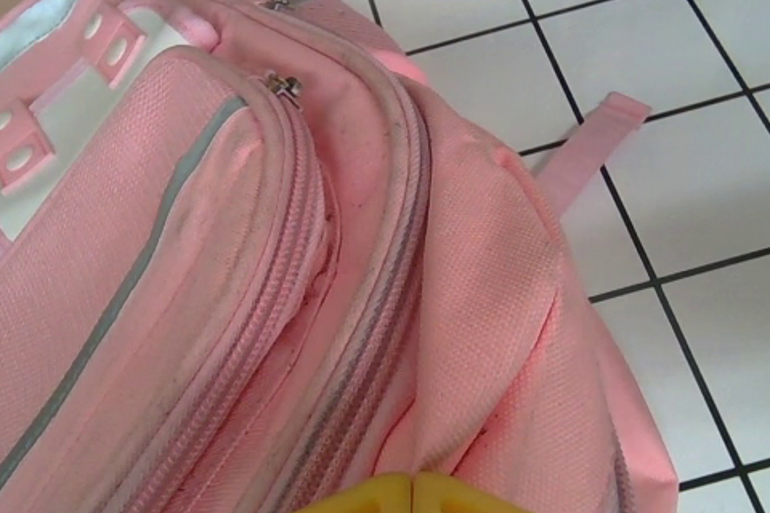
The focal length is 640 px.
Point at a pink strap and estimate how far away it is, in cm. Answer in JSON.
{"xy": [575, 162], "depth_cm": 37.1}
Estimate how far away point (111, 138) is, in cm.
20.6
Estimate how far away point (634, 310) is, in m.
0.331
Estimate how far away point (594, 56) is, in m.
0.402
